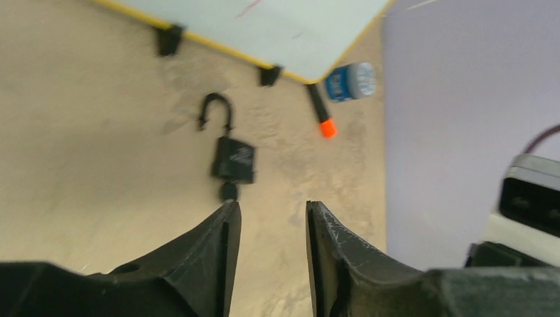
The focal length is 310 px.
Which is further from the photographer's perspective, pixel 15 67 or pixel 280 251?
pixel 280 251

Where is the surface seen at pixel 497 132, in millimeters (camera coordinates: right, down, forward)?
(458, -55, 622)

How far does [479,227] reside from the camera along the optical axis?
2.097 ft

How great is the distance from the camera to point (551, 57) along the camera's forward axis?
1.853ft

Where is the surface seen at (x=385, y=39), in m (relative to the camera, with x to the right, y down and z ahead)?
(0.282, -0.318, 0.801)

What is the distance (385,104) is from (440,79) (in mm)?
137

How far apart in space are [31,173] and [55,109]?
0.05 m

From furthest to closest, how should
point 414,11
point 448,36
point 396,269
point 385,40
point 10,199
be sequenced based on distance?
point 385,40
point 414,11
point 448,36
point 10,199
point 396,269

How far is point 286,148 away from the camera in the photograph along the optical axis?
471 mm

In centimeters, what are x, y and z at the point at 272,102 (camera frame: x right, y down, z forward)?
(-1.1, -8.2, 45.0)

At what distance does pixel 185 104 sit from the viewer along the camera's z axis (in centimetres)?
34.5

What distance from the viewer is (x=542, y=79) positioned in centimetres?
57.3

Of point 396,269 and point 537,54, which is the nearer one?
point 396,269

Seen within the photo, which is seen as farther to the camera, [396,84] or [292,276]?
[396,84]

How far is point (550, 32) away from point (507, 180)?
24.00 inches

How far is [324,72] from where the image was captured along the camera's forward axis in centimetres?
47.0

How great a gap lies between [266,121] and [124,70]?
197mm

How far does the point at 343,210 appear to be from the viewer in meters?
0.59

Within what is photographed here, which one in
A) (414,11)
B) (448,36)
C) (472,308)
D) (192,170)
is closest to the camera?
(472,308)

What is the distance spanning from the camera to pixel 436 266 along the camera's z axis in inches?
27.41

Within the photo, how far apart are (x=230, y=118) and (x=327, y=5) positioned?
0.601 feet

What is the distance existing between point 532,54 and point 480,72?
9.2 centimetres

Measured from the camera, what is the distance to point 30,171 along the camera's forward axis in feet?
0.79
